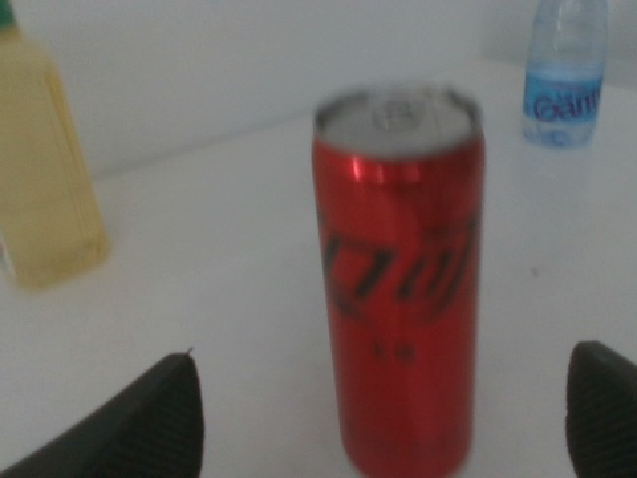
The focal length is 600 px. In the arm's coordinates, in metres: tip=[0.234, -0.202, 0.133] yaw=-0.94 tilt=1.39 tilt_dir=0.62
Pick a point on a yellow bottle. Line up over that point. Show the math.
Yellow bottle: at (24, 159)
Going straight down, the gripper lands: below the image
Gap right in the image ≈ -0.187 m
Gap up in the image ≈ 0.224 m
Image right, in the arm's axes = (cos(yaw), sin(yaw)) = (cos(-0.94), sin(-0.94)) = (0.590, -0.808)
Image up, in the arm's axes = (-sin(yaw), cos(yaw)) = (0.808, 0.590)
Move = gap right · image right + gap up · image up = -0.187 · (0.590, -0.808) + 0.224 · (0.808, 0.590) = (0.071, 0.283) m
Goal = tip + move = (0.234, -0.202) + (0.071, 0.283) = (0.305, 0.081) m
Length of the move = √(0.071² + 0.283²) = 0.292 m
Lined up before moving (within 0.02 m)? 0.292 ≥ 0.02, so no
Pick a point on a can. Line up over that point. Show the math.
Can: at (398, 279)
Going straight down, the gripper lands: below the image
Gap right in the image ≈ 0.008 m
Gap up in the image ≈ 0.067 m
Image right, in the arm's axes = (cos(yaw), sin(yaw)) = (cos(-0.94), sin(-0.94)) = (0.590, -0.808)
Image up, in the arm's axes = (-sin(yaw), cos(yaw)) = (0.808, 0.590)
Move = gap right · image right + gap up · image up = 0.008 · (0.590, -0.808) + 0.067 · (0.808, 0.590) = (0.059, 0.033) m
Goal = tip + move = (0.234, -0.202) + (0.059, 0.033) = (0.293, -0.169) m
Length of the move = √(0.059² + 0.033²) = 0.068 m
Lined up before moving (within 0.02 m)? 0.068 ≥ 0.02, so no
